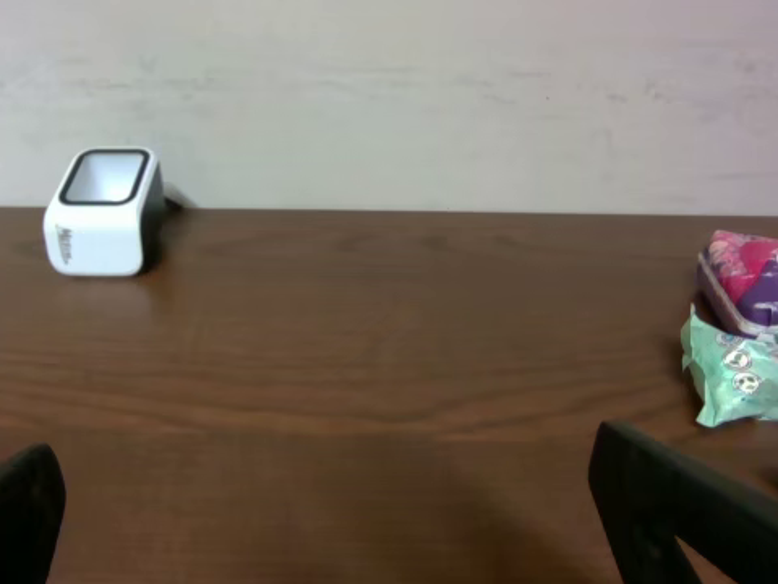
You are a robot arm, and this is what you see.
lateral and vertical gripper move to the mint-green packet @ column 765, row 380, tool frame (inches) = 10.6 right, 4.2 down
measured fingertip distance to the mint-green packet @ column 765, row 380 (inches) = 13.7
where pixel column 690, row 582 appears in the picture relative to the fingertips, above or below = below
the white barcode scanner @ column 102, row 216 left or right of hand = left
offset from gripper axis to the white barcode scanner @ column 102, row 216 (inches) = 7.3 left, 2.4 down
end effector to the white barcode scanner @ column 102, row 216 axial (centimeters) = 36.8
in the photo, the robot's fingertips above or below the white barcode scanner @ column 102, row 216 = below
